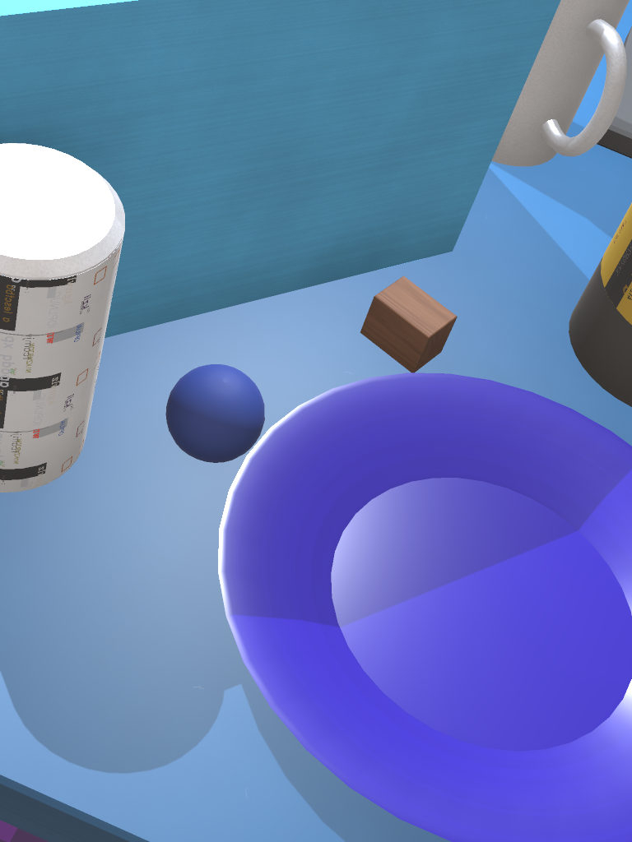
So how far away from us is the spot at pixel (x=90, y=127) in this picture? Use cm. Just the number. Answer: 49.0
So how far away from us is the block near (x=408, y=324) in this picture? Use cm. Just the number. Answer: 60.6
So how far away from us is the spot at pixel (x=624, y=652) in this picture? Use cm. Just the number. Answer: 54.1
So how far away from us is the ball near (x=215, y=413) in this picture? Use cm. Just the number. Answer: 52.8
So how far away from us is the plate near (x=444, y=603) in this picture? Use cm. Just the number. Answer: 53.5
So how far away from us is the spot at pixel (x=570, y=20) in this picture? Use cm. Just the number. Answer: 67.7
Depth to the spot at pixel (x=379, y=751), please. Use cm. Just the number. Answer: 47.5
